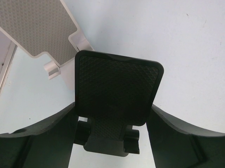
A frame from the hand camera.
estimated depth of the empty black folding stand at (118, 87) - 11 cm.
